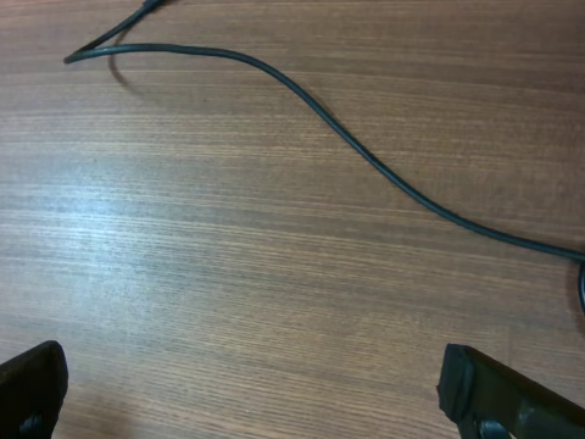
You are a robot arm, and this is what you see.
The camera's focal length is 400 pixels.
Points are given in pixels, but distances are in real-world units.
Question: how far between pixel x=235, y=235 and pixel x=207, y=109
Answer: Around 0.111 m.

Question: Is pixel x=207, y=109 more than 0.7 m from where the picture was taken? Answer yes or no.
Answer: No.

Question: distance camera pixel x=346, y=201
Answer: Around 0.296 m.

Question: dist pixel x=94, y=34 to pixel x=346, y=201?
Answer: Around 0.287 m.

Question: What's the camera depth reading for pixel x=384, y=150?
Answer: Around 0.300 m.

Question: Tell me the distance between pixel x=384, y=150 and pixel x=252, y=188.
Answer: Around 0.103 m.

